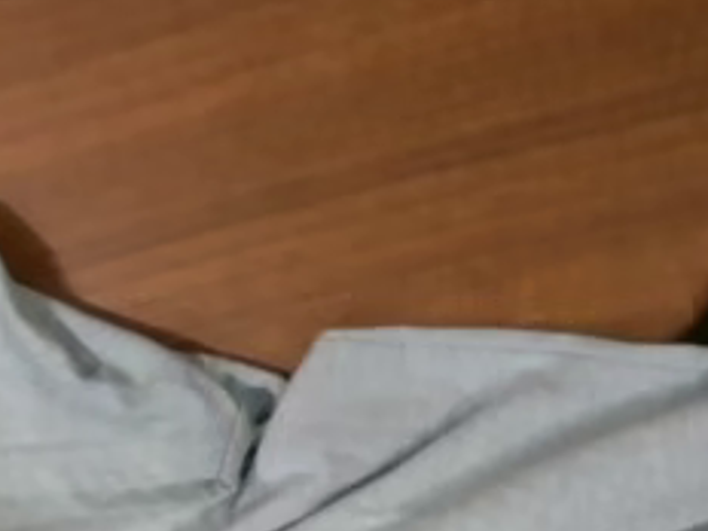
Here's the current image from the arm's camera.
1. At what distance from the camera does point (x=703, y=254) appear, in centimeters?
The depth is 40.6 cm.
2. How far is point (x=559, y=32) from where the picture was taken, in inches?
Around 17.0 in.
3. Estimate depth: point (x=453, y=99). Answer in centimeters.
The depth is 43.4 cm.
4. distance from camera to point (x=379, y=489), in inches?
Close to 16.0 in.
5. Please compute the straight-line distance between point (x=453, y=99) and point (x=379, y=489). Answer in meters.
~0.170 m
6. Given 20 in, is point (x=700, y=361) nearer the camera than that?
Yes.
